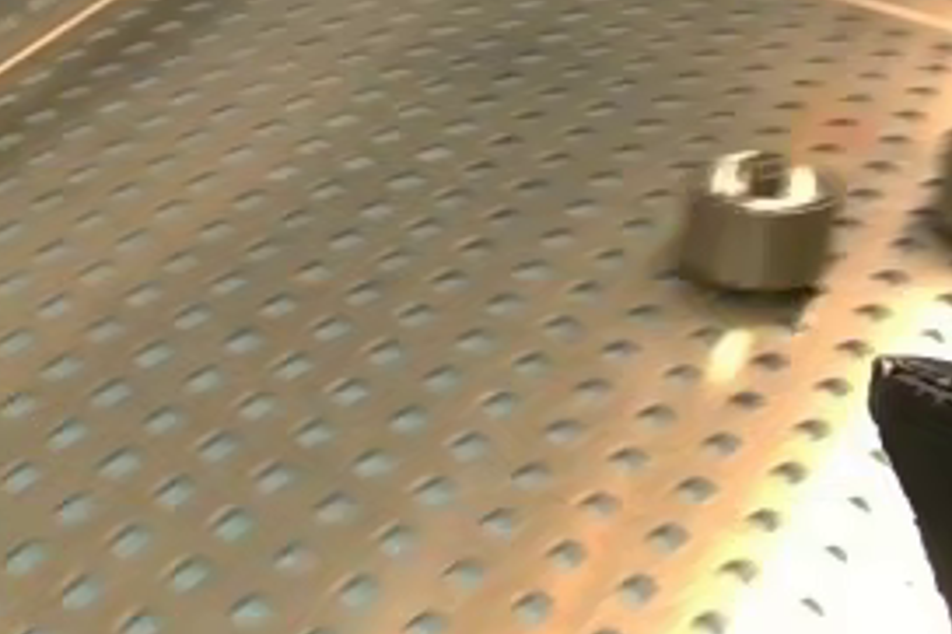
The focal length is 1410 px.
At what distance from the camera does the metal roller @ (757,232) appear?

13 in

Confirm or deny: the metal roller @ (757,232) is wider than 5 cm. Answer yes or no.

No

